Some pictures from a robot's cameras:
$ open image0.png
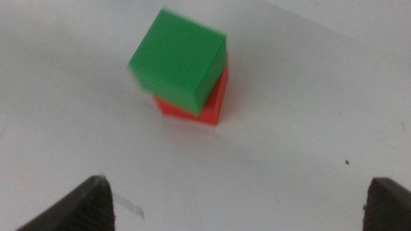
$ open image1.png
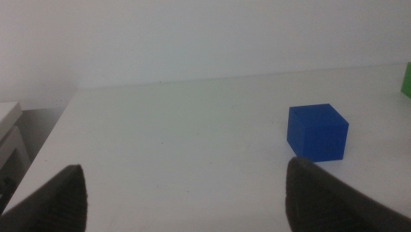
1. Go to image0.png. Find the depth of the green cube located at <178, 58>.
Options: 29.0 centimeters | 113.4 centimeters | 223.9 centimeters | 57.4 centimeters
29.0 centimeters
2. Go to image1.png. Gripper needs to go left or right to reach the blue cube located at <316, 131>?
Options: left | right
right
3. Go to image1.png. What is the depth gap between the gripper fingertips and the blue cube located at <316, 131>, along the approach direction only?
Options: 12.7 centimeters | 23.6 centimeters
23.6 centimeters
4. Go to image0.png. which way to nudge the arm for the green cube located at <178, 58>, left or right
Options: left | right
left
